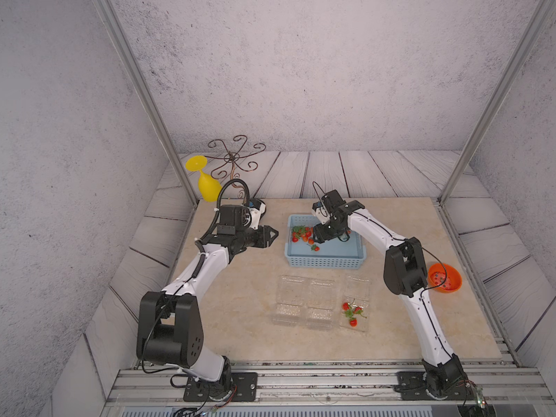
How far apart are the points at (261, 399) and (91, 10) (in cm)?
113.6
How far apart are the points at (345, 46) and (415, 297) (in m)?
0.749
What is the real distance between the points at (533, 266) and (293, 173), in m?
0.890
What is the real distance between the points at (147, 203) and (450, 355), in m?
1.026
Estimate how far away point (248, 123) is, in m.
0.989
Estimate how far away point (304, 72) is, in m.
0.855
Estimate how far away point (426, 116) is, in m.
0.969
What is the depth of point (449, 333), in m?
0.850
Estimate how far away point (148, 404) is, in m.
0.725
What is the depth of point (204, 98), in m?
0.918
